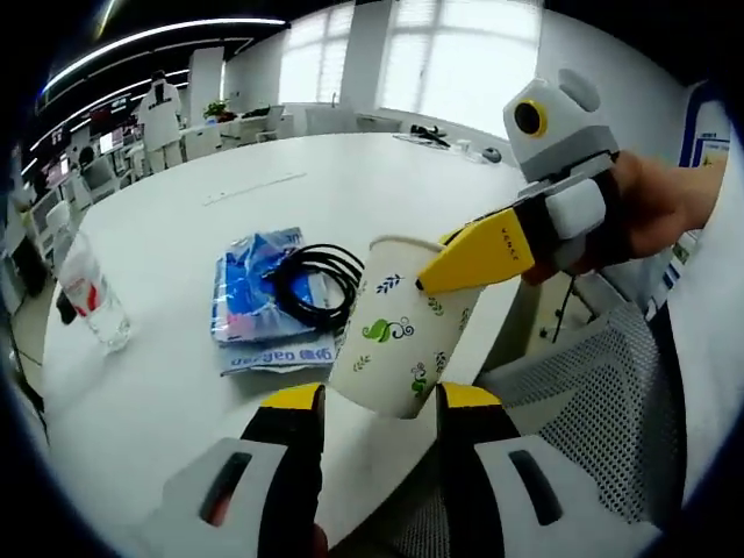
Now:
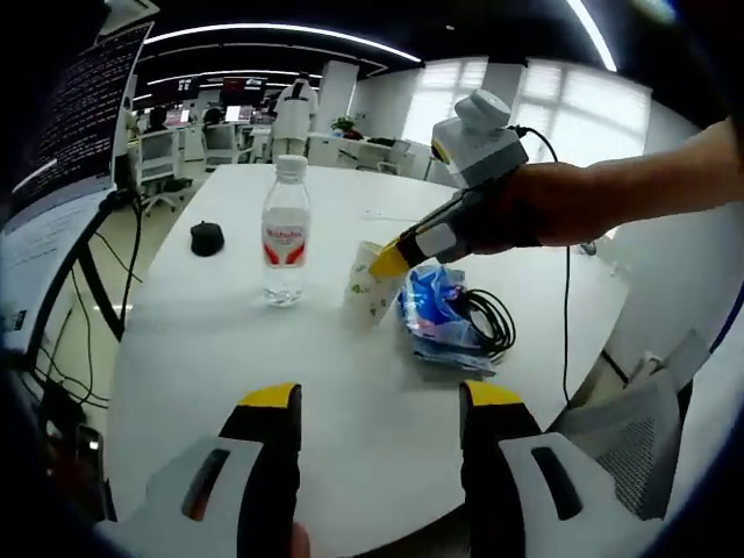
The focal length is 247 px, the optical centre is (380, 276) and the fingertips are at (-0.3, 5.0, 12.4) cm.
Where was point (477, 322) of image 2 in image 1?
[315, 291]
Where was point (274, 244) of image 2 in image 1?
[74, 298]
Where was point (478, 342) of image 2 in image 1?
[308, 322]
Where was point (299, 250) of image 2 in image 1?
[92, 293]
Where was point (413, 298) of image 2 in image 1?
[225, 289]
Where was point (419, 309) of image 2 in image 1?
[230, 303]
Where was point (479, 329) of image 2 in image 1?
[311, 302]
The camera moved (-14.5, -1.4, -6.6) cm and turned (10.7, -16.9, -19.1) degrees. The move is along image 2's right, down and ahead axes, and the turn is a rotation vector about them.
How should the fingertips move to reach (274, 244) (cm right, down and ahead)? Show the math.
Match in image 1: (74, 298)
Lens distortion: too large to triangulate
Depth by eye ≈ 23.7 cm
Right of the camera ≈ -10.9 cm
Down from the camera ≈ -3.3 cm
From the fingertips = (right, down, depth) - fingertips = (-10.9, -3.3, 23.7) - (-0.3, 5.0, 12.4) = (-10.6, -8.3, 11.3) cm
Would closing now pinch that exact spot? no
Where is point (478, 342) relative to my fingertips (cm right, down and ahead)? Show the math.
Match in image 1: (308, 322)
Lens distortion: too large to triangulate
Depth by eye ≈ 28.8 cm
Right of the camera ≈ 12.4 cm
Down from the camera ≈ 8.3 cm
From the fingertips = (right, down, depth) - fingertips = (12.4, 8.3, 28.8) - (-0.3, 5.0, 12.4) = (12.7, 3.3, 16.4) cm
Would closing now pinch that exact spot? no
